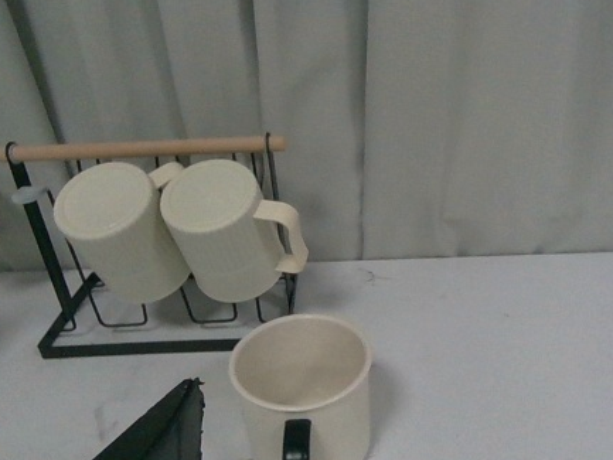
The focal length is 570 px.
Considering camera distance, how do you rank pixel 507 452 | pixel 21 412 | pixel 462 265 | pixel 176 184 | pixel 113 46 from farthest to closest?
pixel 462 265 > pixel 113 46 > pixel 21 412 > pixel 176 184 > pixel 507 452

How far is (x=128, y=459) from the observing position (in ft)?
0.257

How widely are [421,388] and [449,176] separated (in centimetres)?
21.9

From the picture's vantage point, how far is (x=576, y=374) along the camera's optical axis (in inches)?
17.62

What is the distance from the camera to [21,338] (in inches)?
21.93

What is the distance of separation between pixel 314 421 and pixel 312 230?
11.86 inches

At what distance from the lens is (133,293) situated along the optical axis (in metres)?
0.481

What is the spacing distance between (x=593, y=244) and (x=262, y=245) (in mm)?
384

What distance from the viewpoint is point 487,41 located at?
48.2cm

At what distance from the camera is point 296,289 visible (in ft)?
1.945

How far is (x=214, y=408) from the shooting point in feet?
1.484

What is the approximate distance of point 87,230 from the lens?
424mm

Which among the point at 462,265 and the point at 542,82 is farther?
the point at 462,265

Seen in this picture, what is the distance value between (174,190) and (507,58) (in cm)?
30.6

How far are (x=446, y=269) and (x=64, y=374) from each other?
38.4 cm

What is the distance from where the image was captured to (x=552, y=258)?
1.989 ft

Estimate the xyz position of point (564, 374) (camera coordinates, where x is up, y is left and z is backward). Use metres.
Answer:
(-0.122, -0.216, -0.449)

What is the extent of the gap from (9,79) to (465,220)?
17.70 inches

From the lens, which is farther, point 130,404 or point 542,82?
point 542,82

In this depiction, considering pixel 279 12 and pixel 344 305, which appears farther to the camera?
pixel 344 305

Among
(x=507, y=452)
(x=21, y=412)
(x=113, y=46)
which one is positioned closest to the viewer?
(x=507, y=452)

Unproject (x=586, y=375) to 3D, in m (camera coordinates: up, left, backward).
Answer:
(-0.122, -0.235, -0.445)

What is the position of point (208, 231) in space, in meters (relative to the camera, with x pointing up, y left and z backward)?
(-0.001, 0.069, -0.415)
